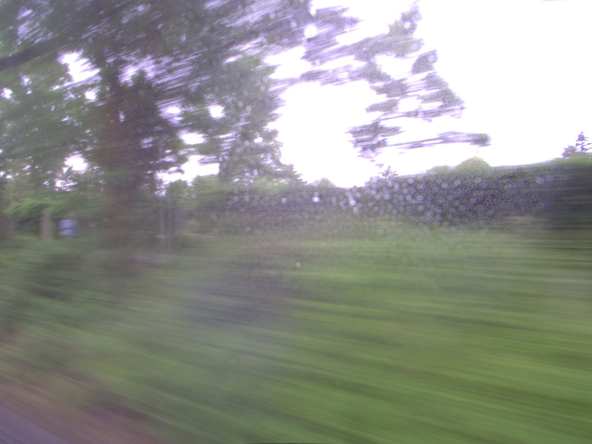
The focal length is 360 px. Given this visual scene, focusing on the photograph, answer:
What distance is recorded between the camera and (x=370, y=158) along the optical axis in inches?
505

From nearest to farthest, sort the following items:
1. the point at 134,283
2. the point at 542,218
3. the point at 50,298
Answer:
the point at 134,283, the point at 50,298, the point at 542,218

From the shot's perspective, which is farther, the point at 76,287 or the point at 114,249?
the point at 114,249

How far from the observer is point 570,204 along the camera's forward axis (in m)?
8.01

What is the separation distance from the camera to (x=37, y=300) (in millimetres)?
4307

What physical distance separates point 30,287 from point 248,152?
1343 cm

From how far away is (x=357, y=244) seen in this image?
2.57m

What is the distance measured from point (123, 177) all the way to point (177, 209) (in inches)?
452

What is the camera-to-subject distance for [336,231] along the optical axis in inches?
106

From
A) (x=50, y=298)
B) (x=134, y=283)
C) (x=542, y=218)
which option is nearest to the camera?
(x=134, y=283)

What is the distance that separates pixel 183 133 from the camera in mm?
5154

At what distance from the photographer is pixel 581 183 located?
7.89m

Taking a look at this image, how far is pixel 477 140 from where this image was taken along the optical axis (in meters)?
13.1

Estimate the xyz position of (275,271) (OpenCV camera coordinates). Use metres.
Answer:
(-0.15, 0.35, 2.63)

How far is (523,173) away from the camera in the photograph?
8871 millimetres

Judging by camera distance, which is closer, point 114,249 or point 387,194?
point 114,249

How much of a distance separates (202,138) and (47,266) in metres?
3.03

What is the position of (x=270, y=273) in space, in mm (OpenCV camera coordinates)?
(-199, 383, 2793)

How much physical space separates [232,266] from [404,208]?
7989 millimetres

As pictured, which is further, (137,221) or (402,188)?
(402,188)

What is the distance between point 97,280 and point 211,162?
1139 centimetres

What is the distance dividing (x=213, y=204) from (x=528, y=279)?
11.8 meters

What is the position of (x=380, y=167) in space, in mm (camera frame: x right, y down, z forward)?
(3060, -1912, 13376)
